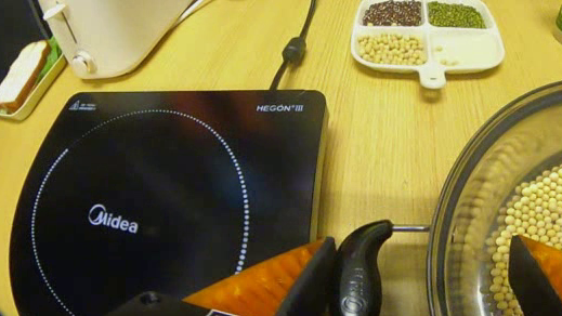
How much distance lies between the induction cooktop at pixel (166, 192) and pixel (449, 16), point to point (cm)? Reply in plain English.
Going straight from the induction cooktop at pixel (166, 192) to pixel (449, 16) covers 34.9 cm.

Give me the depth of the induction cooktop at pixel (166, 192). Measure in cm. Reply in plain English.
The induction cooktop at pixel (166, 192) has a depth from the camera of 22.6 cm.

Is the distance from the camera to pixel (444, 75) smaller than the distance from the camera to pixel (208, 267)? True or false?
False

